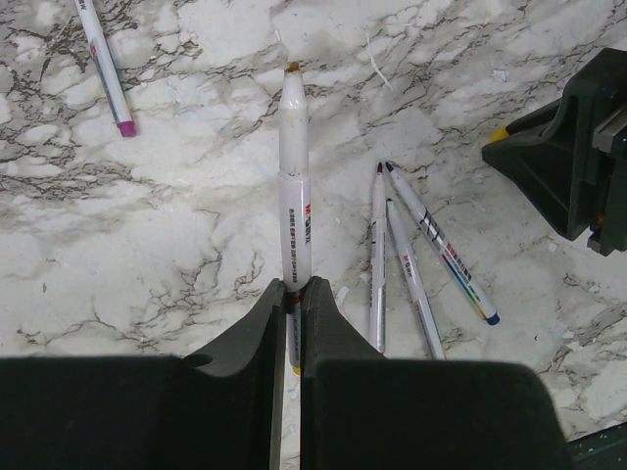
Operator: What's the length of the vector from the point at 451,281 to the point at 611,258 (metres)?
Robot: 0.118
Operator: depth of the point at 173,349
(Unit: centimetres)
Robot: 26.5
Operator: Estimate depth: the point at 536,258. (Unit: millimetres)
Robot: 269
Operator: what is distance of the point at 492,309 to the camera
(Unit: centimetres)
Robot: 26.1
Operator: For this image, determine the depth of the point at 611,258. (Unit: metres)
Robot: 0.271
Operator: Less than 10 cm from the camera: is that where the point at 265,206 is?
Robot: no
